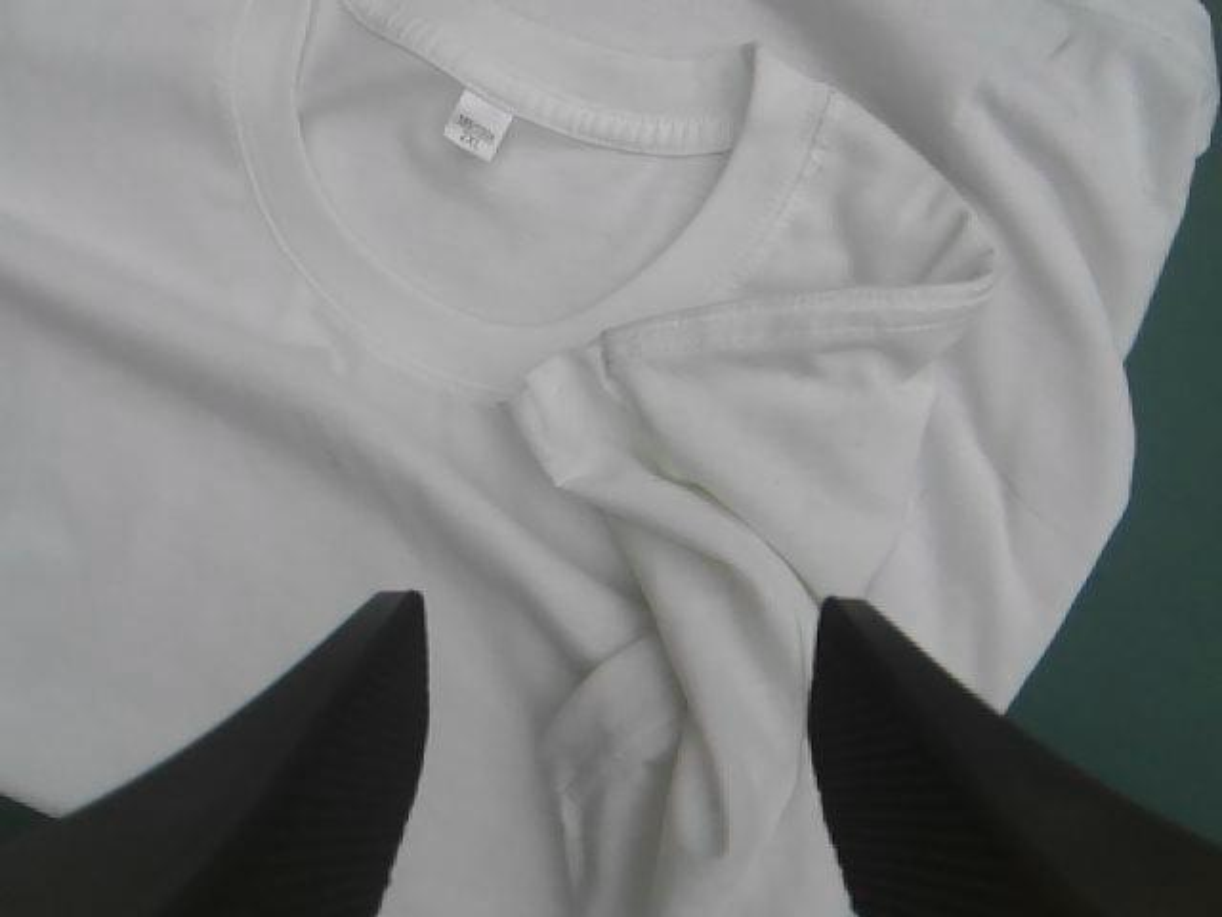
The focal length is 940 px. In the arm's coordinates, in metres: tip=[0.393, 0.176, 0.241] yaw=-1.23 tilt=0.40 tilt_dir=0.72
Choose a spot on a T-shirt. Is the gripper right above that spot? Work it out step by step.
T-shirt: at (380, 440)
Where the gripper would land: (686, 540)
Offset right in the image: about -0.094 m
Offset up in the image: about 0.024 m
Image right, in the arm's axes = (cos(yaw), sin(yaw)) = (cos(-1.23), sin(-1.23)) = (0.334, -0.942)
Image up, in the arm's axes = (-sin(yaw), cos(yaw)) = (0.942, 0.334)
Move = offset right * image right + offset up * image up = -0.094 * (0.334, -0.942) + 0.024 * (0.942, 0.334) = (-0.009, 0.097) m
Goal = tip + move = (0.393, 0.176) + (-0.009, 0.097) = (0.384, 0.273) m
Distance to move = sqrt((-0.009)^2 + 0.097^2) = 0.097 m
Lined up (within 0.02 m)? 0.097 >= 0.02, so no
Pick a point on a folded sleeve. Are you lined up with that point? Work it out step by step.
Folded sleeve: at (764, 402)
Where the gripper would land: (686, 540)
Offset right in the image: about 0.019 m
Offset up in the image: about 0.037 m
Image right, in the arm's axes = (cos(yaw), sin(yaw)) = (cos(-1.23), sin(-1.23)) = (0.334, -0.942)
Image up, in the arm's axes = (-sin(yaw), cos(yaw)) = (0.942, 0.334)
Move = offset right * image right + offset up * image up = 0.019 * (0.334, -0.942) + 0.037 * (0.942, 0.334) = (0.041, -0.006) m
Goal = tip + move = (0.393, 0.176) + (0.041, -0.006) = (0.434, 0.170) m
Distance to move = sqrt(0.041^2 + (-0.006)^2) = 0.041 m
Lined up (within 0.02 m)? 0.041 >= 0.02, so no
